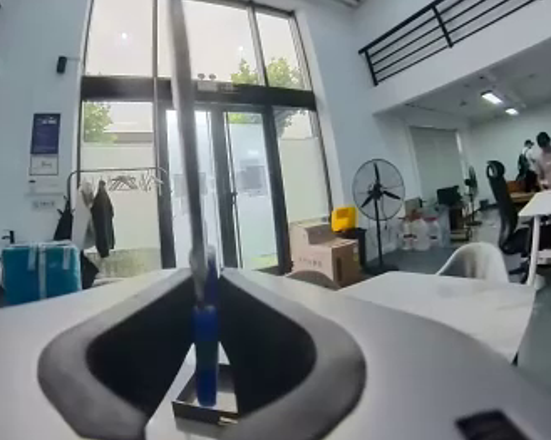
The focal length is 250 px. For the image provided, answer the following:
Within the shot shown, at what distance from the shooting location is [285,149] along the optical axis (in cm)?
351.7

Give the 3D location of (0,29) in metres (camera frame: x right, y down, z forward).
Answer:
(-3.045, -1.977, 1.174)

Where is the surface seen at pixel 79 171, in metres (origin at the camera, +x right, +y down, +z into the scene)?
(-1.899, -0.383, 1.952)

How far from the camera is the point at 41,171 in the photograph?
1716 millimetres

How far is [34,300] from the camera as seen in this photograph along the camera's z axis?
1.204 meters

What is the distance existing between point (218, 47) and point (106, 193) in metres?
2.584

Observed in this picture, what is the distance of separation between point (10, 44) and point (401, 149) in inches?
239.21

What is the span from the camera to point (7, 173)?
1.533 metres

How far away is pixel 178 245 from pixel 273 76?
111.02 inches

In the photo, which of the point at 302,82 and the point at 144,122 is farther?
the point at 302,82

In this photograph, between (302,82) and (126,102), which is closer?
(126,102)

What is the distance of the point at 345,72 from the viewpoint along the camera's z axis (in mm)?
3761

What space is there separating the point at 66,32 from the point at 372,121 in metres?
4.678

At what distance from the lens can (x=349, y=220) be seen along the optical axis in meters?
3.580

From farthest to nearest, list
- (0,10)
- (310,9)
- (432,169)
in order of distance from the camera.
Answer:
(432,169) > (310,9) > (0,10)

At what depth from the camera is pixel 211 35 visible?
9.527ft

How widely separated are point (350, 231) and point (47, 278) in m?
3.324

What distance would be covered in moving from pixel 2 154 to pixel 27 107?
55.8 cm

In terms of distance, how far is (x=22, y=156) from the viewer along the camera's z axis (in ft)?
5.239

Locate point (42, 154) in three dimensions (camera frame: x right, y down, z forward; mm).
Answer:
(-2216, -503, 1706)

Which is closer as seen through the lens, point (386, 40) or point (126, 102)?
point (126, 102)

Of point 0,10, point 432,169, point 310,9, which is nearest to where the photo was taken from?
point 0,10

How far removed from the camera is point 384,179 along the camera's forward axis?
3.146 meters
